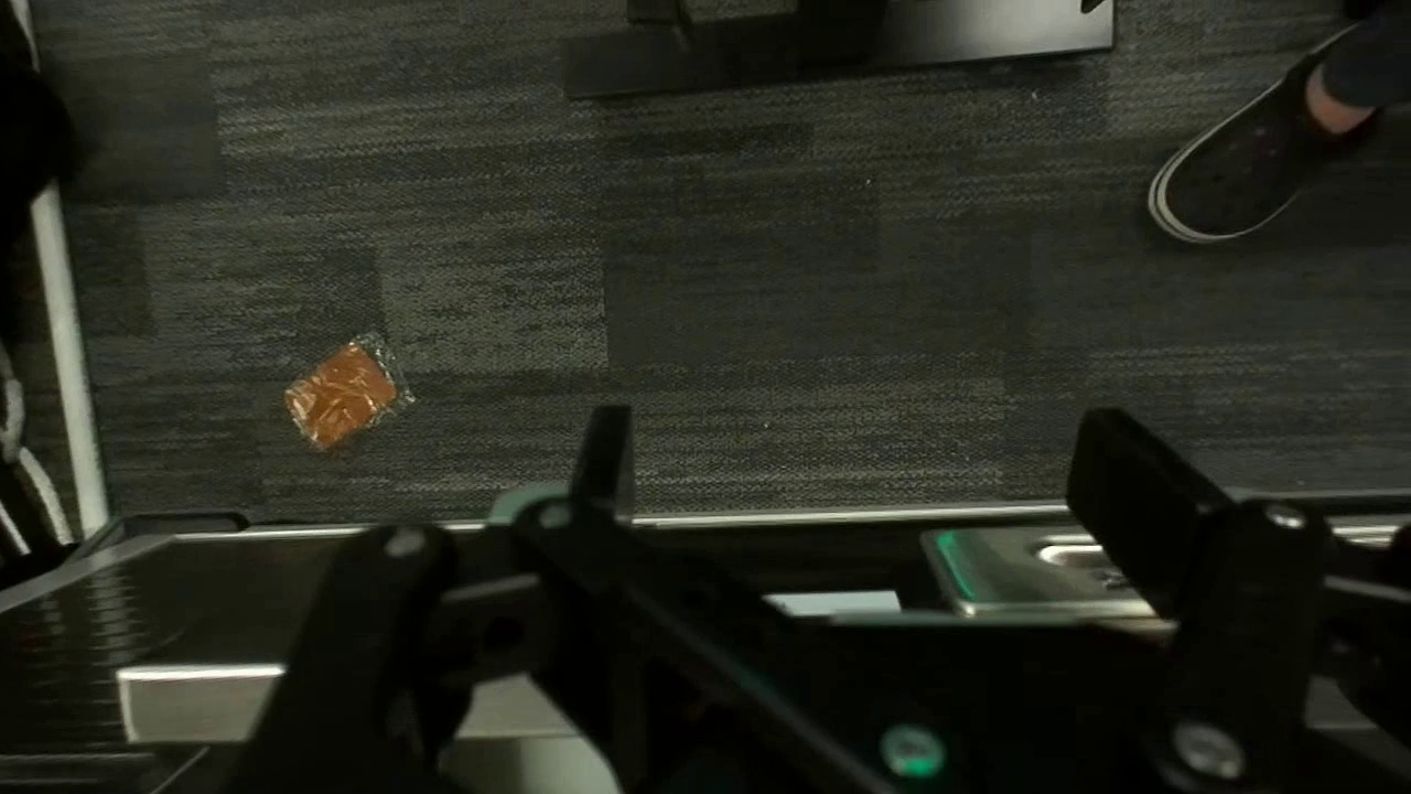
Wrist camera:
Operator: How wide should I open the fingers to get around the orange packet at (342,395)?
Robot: Roughly 12 cm.
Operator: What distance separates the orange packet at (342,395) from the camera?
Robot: Roughly 116 cm.
